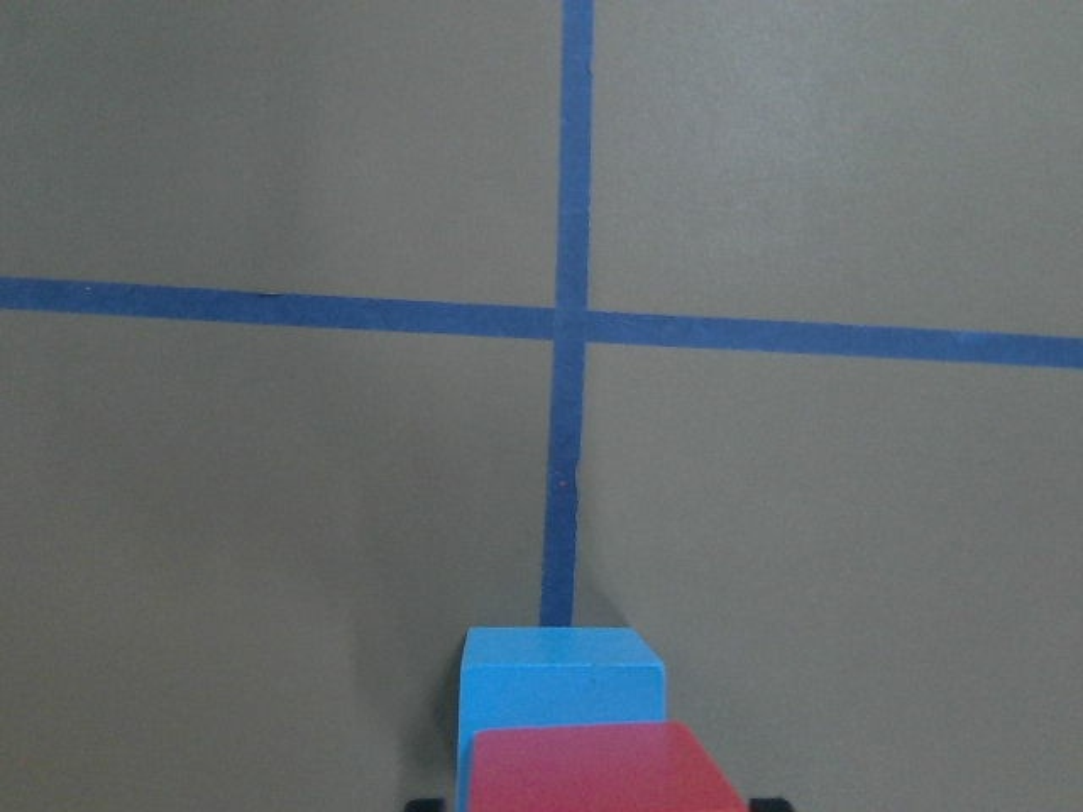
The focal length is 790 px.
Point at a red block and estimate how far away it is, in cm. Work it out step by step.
Pixel: (640, 765)
Opposite edges: (472, 767), (716, 767)
Size in the image = 716 - 472 = 244 px
True size ≈ 5.0 cm
Depth = focal length · true size / size in the image = 790 · 5.0 / 244 = 16.2 cm
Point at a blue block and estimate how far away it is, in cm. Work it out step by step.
Pixel: (525, 677)
Opposite edges: (459, 719), (664, 719)
Size in the image = 664 - 459 = 205 px
True size ≈ 4.7 cm
Depth = focal length · true size / size in the image = 790 · 4.7 / 205 = 18.1 cm
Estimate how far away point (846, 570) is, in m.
0.239
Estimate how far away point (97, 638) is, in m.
0.229
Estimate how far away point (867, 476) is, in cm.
24.2
